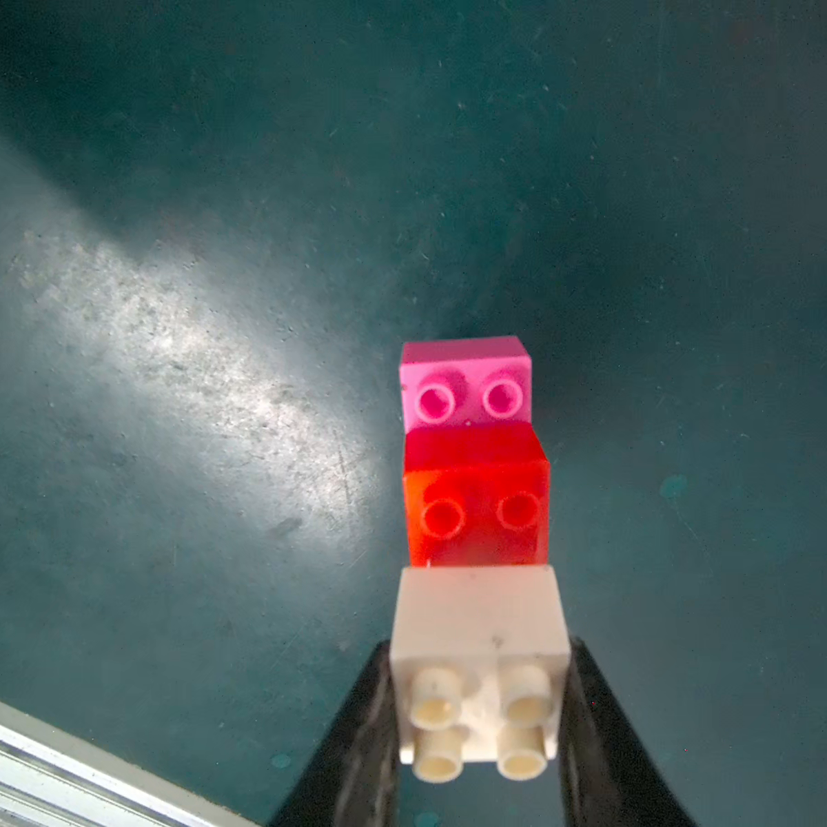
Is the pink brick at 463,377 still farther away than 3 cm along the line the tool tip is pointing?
Yes.
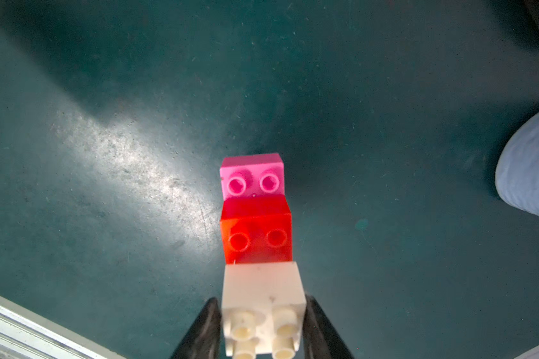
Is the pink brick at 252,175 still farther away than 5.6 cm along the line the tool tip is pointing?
No.
